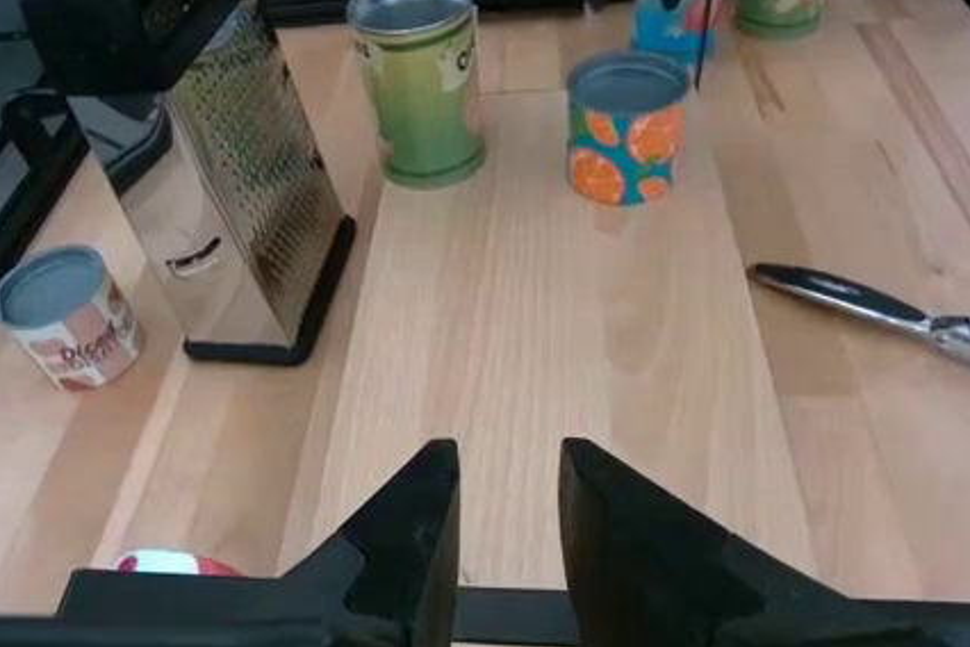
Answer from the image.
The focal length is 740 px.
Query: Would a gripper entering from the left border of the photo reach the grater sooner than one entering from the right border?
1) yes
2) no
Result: 1)
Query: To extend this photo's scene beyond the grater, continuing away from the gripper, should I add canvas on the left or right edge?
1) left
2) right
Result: 1)
